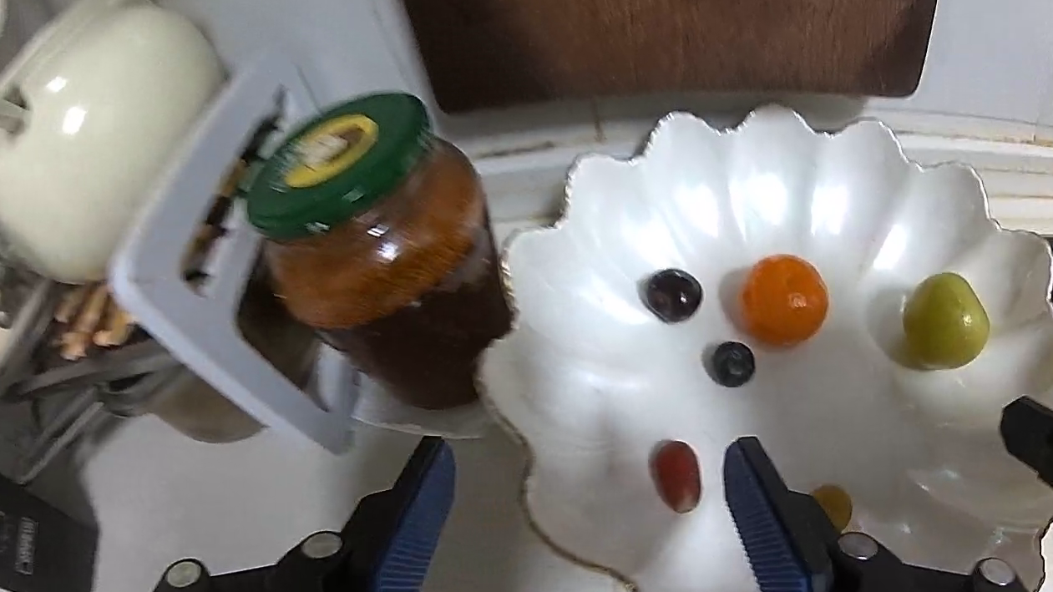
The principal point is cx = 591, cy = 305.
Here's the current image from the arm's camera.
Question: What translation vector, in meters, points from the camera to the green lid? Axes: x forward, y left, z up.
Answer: (0.166, 0.088, 0.056)

